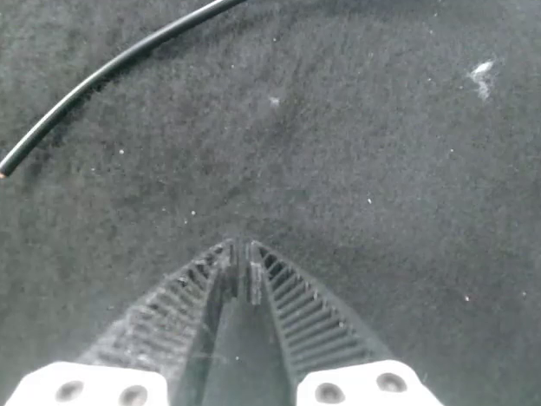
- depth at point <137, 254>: 141 mm
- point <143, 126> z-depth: 143 mm
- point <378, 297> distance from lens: 139 mm
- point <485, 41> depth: 143 mm
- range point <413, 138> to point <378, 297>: 58 mm
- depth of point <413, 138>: 142 mm
